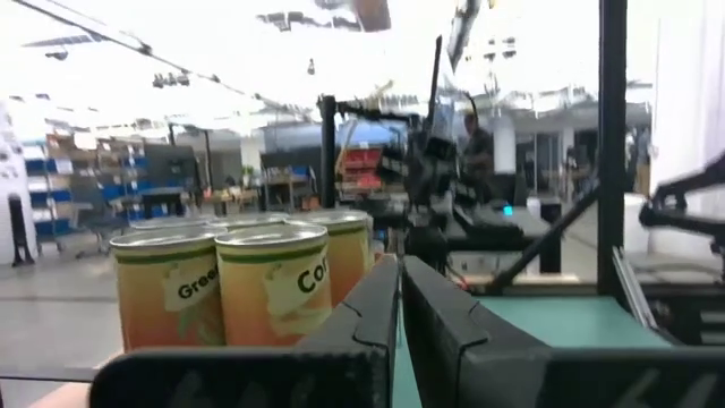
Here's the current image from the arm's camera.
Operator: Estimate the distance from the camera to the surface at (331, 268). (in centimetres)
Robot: 26
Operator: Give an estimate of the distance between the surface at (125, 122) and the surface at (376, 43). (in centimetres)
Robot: 356
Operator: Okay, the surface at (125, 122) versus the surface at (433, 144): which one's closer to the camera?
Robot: surface at (433, 144)
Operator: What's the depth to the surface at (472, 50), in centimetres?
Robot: 462
